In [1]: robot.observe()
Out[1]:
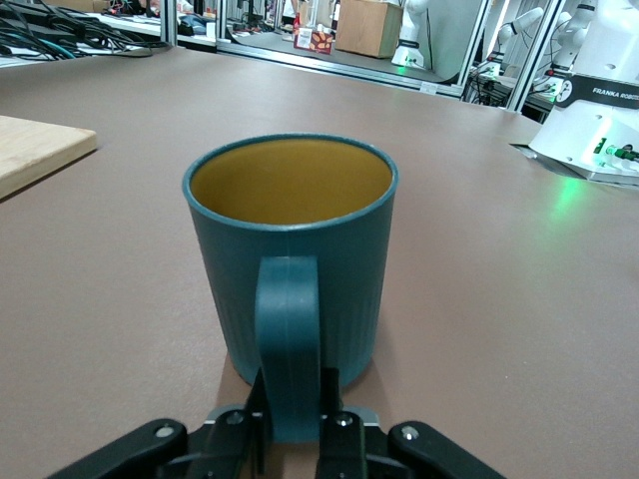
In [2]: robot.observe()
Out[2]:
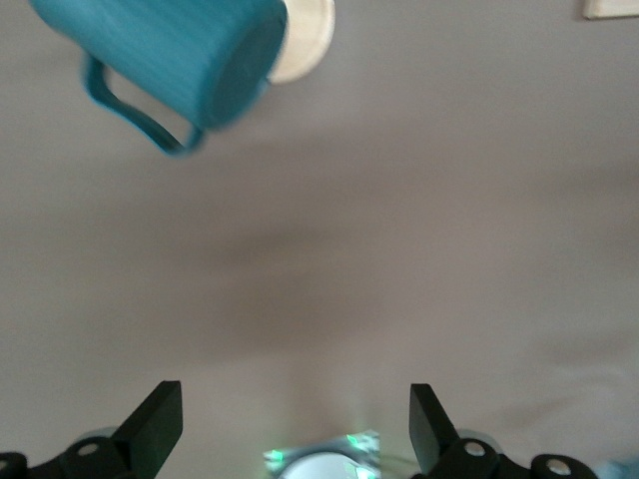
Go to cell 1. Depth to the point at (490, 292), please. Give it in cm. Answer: 28.6 centimetres
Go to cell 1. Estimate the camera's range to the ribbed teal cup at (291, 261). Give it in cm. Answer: 11.6 centimetres
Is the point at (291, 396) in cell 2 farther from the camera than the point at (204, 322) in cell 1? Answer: Yes
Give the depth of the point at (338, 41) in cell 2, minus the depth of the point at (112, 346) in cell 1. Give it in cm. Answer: 24.1 centimetres
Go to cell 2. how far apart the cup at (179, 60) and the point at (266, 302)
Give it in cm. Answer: 38.8 centimetres
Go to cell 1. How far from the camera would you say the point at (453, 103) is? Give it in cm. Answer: 123.1 centimetres
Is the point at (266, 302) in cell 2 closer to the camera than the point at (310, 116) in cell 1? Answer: Yes
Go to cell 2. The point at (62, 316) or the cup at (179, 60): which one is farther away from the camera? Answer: The point at (62, 316)
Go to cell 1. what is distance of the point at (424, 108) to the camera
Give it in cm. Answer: 101.8 centimetres
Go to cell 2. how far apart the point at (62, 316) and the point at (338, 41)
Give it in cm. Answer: 47.7 centimetres
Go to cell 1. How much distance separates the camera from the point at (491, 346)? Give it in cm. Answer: 23.1 centimetres
